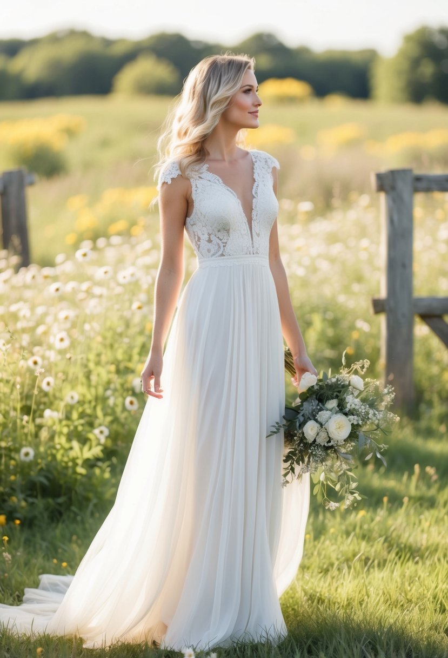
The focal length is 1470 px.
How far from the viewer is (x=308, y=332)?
476 inches

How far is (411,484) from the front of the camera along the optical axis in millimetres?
8517

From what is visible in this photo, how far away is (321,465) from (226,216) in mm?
953

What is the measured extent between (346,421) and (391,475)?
3919 millimetres

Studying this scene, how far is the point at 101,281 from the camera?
444 inches

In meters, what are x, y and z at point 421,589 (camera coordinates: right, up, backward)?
(0.81, -1.07, -6.05)

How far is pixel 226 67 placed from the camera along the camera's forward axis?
5368 millimetres

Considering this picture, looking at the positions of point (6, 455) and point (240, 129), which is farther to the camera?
point (6, 455)

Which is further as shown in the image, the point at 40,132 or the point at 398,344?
the point at 40,132

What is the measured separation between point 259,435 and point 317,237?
11.5m

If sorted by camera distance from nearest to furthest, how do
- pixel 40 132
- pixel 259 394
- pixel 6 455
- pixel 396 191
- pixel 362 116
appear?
pixel 259 394, pixel 6 455, pixel 396 191, pixel 40 132, pixel 362 116

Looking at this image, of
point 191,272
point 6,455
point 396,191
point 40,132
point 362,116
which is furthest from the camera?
point 362,116

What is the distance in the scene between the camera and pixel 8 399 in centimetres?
776

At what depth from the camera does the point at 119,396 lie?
843 centimetres

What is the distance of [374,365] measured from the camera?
12.0 m

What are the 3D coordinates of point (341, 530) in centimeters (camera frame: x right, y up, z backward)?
(59, -101, -736)

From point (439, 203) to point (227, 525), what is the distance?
15.2m

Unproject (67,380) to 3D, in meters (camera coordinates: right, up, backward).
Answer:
(-0.87, -0.28, -8.14)

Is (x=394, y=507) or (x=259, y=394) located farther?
(x=394, y=507)

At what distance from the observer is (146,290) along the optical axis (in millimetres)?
9715

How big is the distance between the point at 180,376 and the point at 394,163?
25361 mm

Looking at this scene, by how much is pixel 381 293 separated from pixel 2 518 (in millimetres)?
4561

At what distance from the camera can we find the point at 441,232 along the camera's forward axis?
13.0 meters
